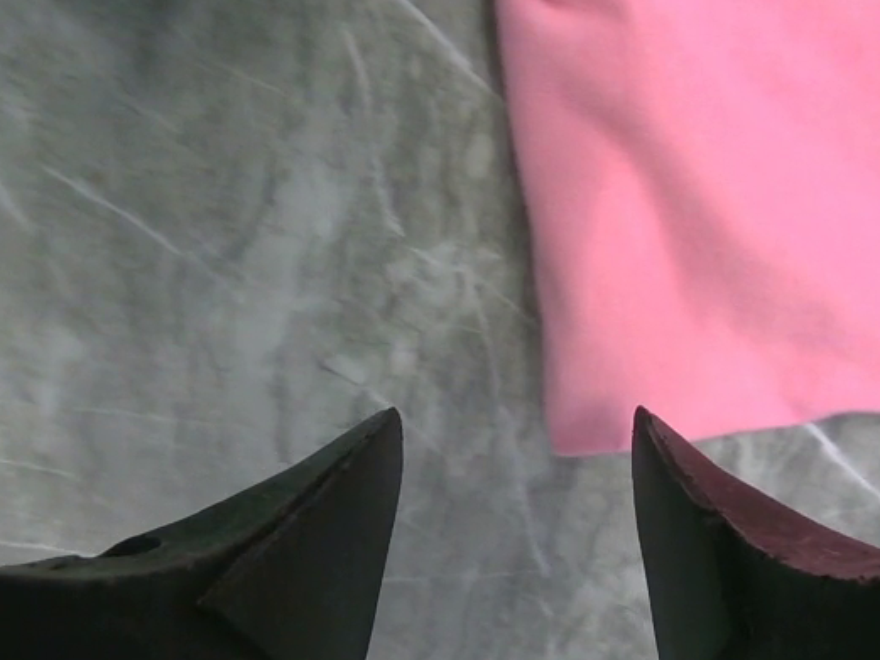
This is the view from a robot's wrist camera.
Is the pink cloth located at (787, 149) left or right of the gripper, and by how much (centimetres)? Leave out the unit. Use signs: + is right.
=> 6.3
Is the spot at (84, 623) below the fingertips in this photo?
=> yes
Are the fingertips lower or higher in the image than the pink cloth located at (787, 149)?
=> lower
